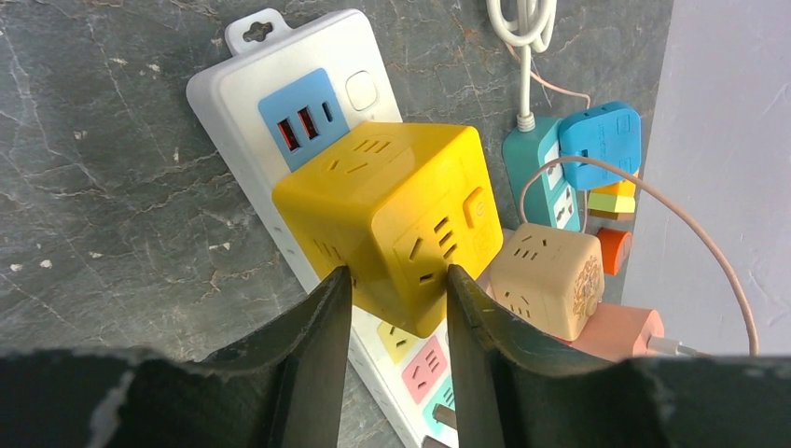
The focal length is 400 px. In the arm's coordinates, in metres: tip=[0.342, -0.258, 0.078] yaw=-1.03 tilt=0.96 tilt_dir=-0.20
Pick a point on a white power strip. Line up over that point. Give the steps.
White power strip: at (300, 86)
Spot straight below the gripper: (396, 275)
Error right in the picture ≈ -0.011 m
Error up in the picture ≈ 0.069 m
Picture right, in the arm's axes = (cos(yaw), sin(yaw)) = (cos(-1.03), sin(-1.03)) = (0.515, -0.857)
Picture up, in the arm's axes = (-sin(yaw), cos(yaw)) = (0.857, 0.515)
Move = error right × picture right + error up × picture up = -0.011 × (0.515, -0.857) + 0.069 × (0.857, 0.515) = (0.053, 0.045) m
Goal = tip + move = (0.342, -0.258) + (0.053, 0.045) = (0.395, -0.213) m
Length of the move = √(0.053² + 0.045²) = 0.070 m
Lined up to begin with (within 0.02 m)? 0.070 ≥ 0.02, so no
